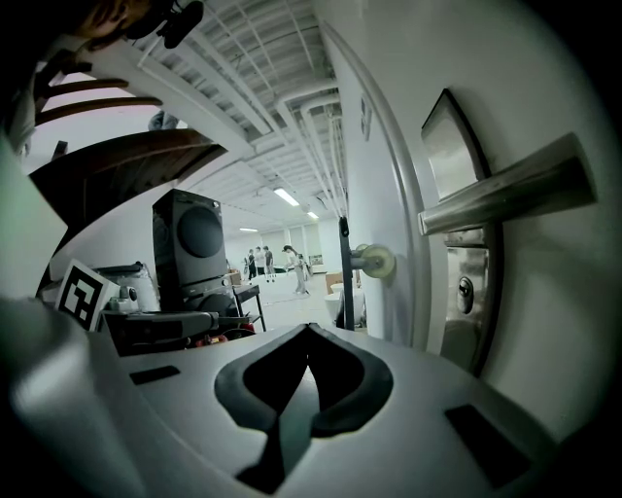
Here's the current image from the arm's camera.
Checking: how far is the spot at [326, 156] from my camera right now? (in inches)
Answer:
80.2 inches.
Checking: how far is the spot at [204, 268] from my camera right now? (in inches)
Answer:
46.4 inches.
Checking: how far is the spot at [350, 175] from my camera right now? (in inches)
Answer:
71.0 inches.
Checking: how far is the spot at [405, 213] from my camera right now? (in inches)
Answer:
10.9 inches.
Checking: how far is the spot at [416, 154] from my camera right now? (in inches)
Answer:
6.5 inches.
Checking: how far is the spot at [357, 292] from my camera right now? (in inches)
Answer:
89.1 inches.
